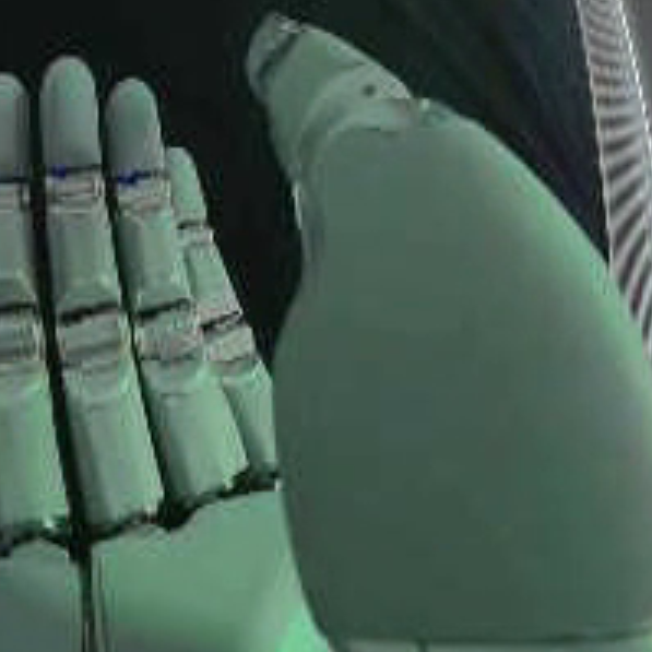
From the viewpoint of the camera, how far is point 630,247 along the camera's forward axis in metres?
1.324

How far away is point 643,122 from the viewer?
1.440 meters

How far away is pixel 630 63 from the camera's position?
1491mm

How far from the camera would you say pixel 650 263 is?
132.6 cm
